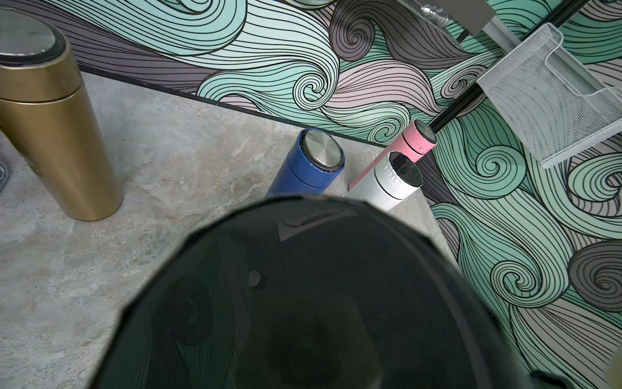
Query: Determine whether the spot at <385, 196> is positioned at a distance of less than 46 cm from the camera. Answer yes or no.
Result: yes
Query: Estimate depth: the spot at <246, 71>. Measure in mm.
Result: 515
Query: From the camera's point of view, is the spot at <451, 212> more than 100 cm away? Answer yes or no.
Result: no
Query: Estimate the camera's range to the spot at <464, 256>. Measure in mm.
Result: 696
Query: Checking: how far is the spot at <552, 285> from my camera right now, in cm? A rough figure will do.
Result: 53
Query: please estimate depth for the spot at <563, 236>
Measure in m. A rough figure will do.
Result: 0.52
